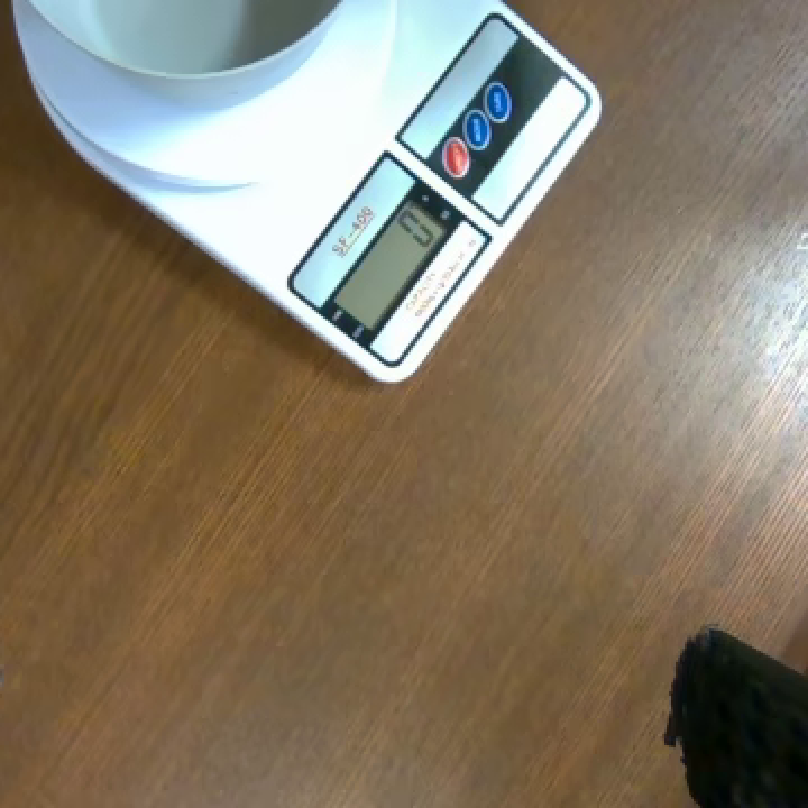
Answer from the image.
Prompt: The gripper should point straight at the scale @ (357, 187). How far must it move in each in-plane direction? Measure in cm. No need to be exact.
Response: 0 cm to the right; 2 cm up.

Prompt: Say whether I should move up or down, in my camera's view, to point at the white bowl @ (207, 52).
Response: Up.

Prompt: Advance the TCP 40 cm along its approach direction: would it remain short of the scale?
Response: No.

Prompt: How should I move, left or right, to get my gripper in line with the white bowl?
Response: Left.

